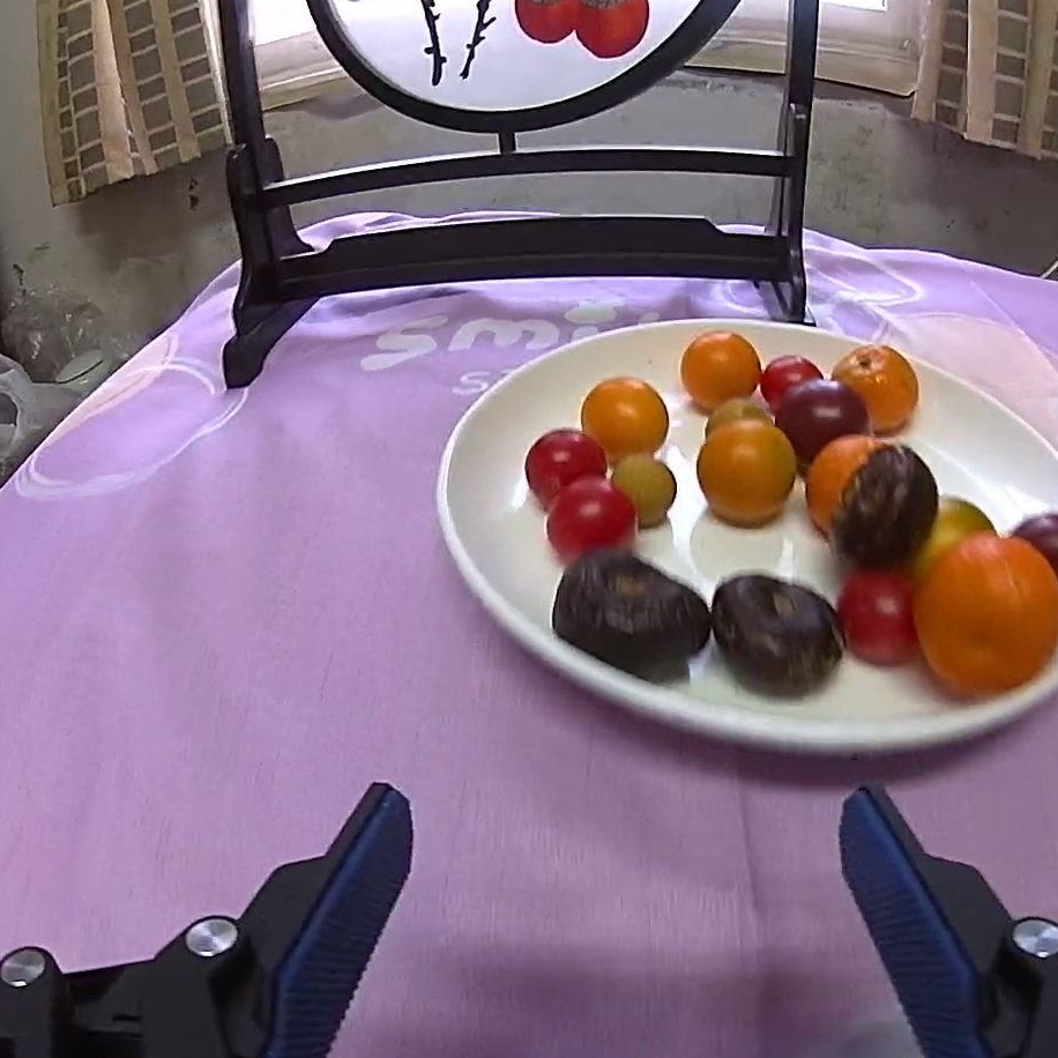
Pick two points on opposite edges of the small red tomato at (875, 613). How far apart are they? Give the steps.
Actual size ≈ 3.0 cm
Opposite edges: (871, 572), (882, 667)
Size in pixels = √((882 − 871)² + (667 − 572)²) = 96 px
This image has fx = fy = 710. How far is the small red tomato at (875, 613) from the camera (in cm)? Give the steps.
Depth = focal length × actual size / size in pixels = 710 × 3.0 / 96 = 22.2 cm
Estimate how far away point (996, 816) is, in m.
0.19
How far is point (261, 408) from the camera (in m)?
0.34
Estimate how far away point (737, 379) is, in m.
0.31
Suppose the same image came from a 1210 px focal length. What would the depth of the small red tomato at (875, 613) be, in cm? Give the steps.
Depth = focal length × actual size / size in pixels = 1210 × 3.0 / 96 = 37.8 cm
